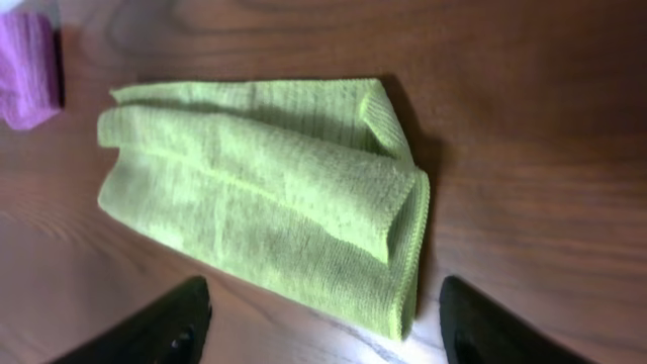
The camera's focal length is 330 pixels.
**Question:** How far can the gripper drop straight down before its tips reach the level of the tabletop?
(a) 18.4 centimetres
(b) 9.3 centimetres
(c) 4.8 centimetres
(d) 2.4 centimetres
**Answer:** b

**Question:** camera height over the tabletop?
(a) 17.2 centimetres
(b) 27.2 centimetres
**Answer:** a

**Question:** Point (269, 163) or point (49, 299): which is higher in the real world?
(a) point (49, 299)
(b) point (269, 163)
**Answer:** b

